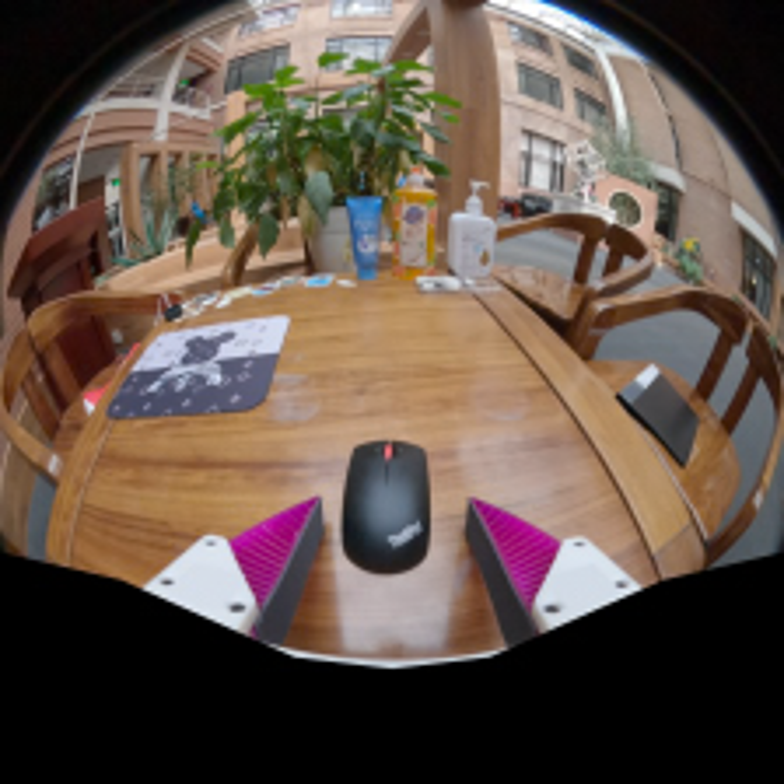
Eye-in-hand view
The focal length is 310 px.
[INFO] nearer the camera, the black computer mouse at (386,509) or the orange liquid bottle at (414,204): The black computer mouse
